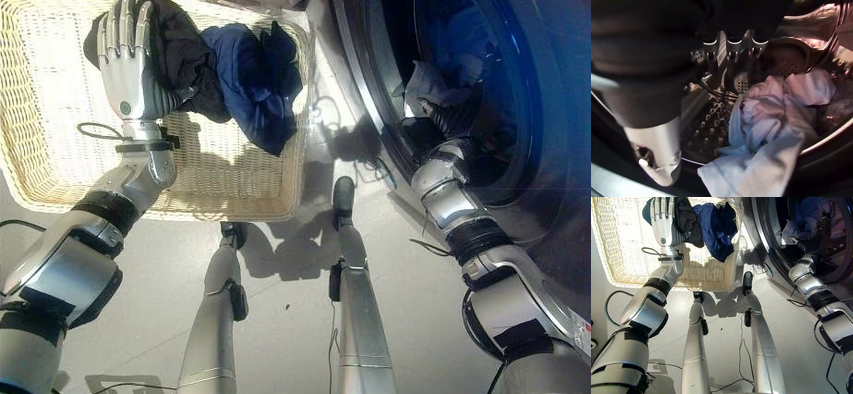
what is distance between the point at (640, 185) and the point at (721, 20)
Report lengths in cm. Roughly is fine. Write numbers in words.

seventeen centimetres

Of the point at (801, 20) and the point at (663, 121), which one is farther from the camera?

the point at (801, 20)

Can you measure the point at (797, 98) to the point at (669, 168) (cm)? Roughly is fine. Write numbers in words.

twenty-six centimetres

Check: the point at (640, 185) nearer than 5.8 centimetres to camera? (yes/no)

no

